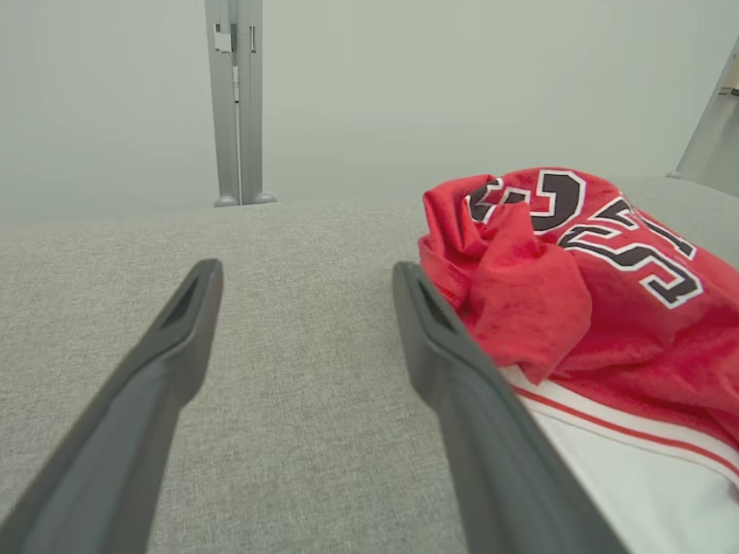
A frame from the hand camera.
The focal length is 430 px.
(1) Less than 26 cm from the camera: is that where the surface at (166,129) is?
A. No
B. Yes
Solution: A
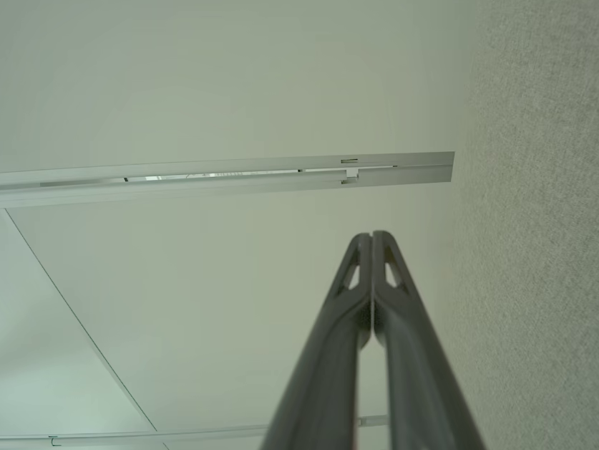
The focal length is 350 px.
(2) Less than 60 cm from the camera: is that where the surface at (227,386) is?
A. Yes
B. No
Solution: B
